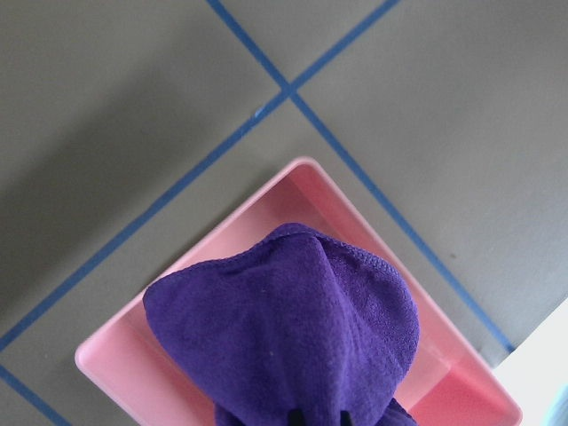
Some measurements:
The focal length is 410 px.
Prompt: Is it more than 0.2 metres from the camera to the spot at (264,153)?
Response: Yes

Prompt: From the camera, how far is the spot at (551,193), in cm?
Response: Estimated at 42.2 centimetres.

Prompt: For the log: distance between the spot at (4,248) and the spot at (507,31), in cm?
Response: It comes to 52.3 centimetres.

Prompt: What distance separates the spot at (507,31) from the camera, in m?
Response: Maybe 0.406 metres.

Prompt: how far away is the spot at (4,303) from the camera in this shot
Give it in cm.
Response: I'd say 37.8 centimetres.

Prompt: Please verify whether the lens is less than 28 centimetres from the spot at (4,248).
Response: No

